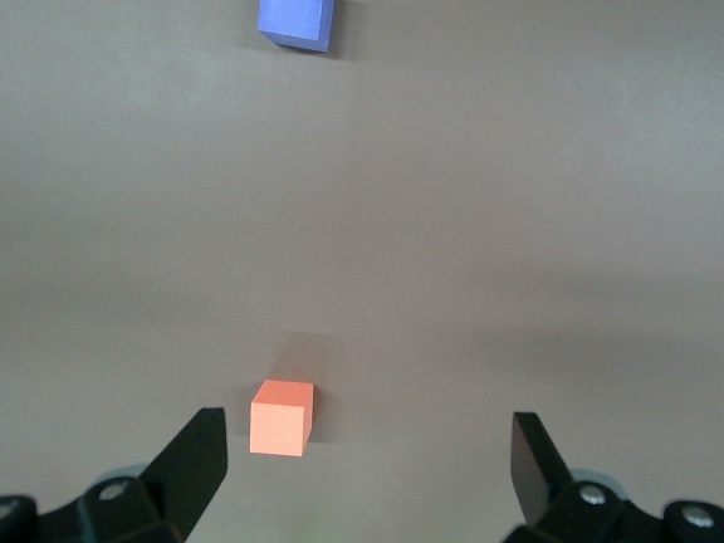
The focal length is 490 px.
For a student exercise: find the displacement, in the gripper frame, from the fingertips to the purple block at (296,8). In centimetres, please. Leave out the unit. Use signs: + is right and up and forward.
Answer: [-9.1, 24.9, 33.2]
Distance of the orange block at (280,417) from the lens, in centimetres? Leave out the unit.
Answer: 54.9
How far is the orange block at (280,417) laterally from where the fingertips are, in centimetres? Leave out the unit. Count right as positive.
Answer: -12.7
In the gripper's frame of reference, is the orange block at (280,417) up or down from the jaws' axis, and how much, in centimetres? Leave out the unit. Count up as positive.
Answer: -18.2
